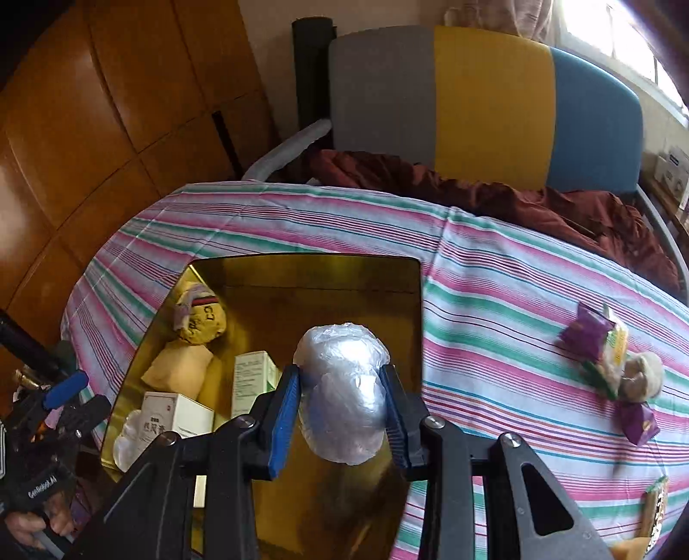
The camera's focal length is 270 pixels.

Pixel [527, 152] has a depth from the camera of 54.4 cm.
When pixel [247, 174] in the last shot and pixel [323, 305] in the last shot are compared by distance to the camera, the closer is pixel [323, 305] in the last shot.
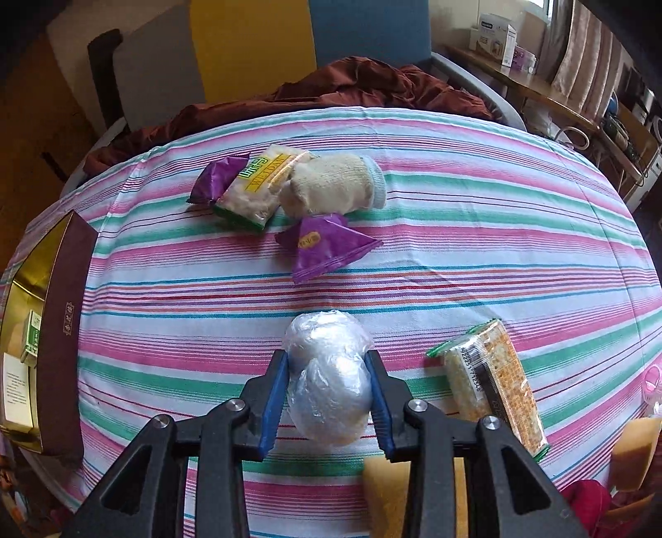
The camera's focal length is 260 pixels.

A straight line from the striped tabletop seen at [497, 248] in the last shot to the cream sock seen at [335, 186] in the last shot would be 14.2 cm long.
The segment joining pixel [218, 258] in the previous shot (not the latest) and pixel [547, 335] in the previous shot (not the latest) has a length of 37.0 cm.
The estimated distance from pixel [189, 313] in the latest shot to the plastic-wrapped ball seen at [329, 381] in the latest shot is 12.6 cm.
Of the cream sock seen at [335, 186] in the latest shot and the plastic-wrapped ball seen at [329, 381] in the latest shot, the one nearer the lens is the plastic-wrapped ball.
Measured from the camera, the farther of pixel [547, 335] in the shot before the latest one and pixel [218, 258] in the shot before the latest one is pixel [218, 258] in the shot before the latest one.
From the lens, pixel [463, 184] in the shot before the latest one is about 35.1 cm away.
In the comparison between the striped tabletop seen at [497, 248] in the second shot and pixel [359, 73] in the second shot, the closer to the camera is the striped tabletop seen at [497, 248] in the second shot.
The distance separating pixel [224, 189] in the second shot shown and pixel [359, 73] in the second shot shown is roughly 39.7 cm.
